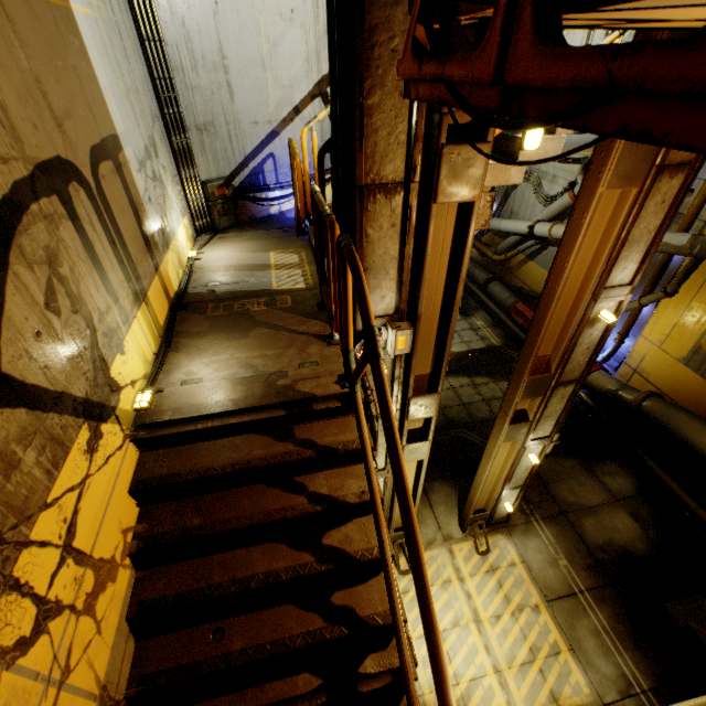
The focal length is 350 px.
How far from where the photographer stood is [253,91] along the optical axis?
5941 mm

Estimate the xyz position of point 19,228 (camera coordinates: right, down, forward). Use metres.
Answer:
(-1.89, -0.70, 2.00)

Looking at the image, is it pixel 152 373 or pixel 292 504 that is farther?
pixel 152 373

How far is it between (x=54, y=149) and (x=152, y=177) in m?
2.15

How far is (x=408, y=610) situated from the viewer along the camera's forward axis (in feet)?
22.7

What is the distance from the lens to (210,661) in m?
2.48

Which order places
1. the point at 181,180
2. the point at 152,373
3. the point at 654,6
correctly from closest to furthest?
the point at 654,6
the point at 152,373
the point at 181,180

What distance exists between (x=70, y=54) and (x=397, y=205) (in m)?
2.90

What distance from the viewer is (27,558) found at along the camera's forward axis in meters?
1.73

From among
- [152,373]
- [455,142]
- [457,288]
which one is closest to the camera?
[455,142]

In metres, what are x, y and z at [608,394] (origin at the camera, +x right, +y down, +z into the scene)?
(7.59, 1.23, 10.49)

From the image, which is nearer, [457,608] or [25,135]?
[25,135]

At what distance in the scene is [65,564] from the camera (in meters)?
1.99

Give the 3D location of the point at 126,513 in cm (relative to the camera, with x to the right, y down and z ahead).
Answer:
(-172, 122, 269)

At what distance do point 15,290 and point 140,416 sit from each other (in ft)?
4.56

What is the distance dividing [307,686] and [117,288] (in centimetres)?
346

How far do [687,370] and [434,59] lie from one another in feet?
38.2

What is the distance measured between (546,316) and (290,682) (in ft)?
14.6

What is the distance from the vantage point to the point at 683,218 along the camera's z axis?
908 centimetres

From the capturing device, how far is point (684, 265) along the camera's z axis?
8805 millimetres

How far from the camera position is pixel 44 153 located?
7.62ft

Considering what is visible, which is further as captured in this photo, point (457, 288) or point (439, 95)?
point (457, 288)

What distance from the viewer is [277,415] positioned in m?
3.07
